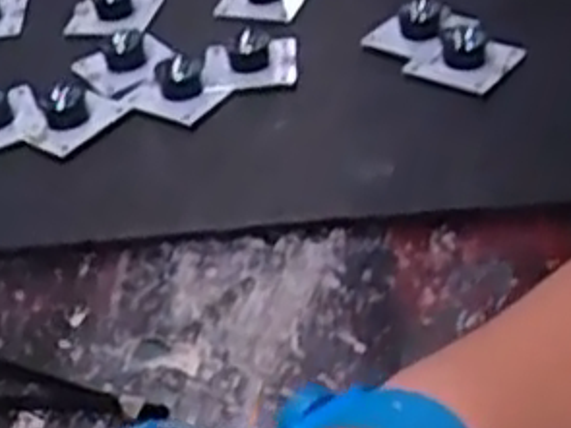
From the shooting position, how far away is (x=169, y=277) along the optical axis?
1.523 feet

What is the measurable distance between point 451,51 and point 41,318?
0.736ft

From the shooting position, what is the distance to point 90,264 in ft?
1.571

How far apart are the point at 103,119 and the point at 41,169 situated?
0.131 ft

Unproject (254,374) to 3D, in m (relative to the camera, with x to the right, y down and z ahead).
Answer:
(-0.011, 0.058, 0.420)

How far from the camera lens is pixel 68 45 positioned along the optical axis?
1.990ft

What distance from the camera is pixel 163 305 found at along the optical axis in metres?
0.453

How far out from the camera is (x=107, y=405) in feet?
1.360

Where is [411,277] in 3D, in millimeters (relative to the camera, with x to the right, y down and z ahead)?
(49, 25, 448)

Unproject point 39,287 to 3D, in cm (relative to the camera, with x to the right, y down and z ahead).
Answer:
(-10.0, 3.0, 47.5)

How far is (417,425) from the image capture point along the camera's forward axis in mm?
250

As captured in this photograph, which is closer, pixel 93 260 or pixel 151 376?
pixel 151 376

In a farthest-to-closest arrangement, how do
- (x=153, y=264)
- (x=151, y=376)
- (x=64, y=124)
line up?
(x=64, y=124) → (x=153, y=264) → (x=151, y=376)

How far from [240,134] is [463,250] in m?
0.125

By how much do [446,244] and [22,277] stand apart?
174mm

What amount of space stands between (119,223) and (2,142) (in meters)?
0.091

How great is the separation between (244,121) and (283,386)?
0.160m

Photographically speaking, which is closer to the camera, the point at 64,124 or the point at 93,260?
the point at 93,260

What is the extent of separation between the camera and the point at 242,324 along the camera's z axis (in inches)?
17.31

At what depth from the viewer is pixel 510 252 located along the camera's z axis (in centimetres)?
45.1

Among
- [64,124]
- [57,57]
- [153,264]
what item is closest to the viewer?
[153,264]

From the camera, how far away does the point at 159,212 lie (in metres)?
0.481

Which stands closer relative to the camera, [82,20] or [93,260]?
[93,260]
